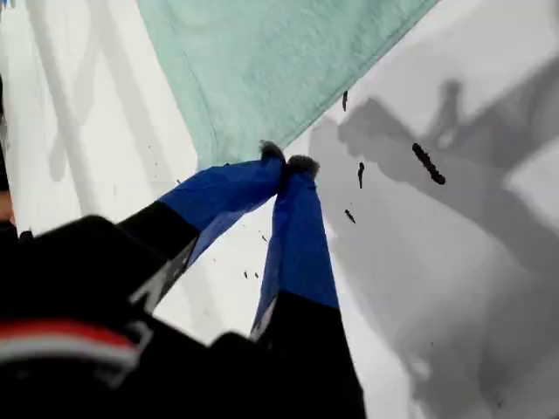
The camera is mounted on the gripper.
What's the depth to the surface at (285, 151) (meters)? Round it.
0.19 m.

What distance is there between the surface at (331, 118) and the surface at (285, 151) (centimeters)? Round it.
3 cm.

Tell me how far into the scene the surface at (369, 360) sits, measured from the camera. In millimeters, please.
188 mm.

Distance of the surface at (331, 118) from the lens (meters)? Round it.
0.17 m.

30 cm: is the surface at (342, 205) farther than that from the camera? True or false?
False.

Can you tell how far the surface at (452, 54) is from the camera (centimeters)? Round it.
14 cm.

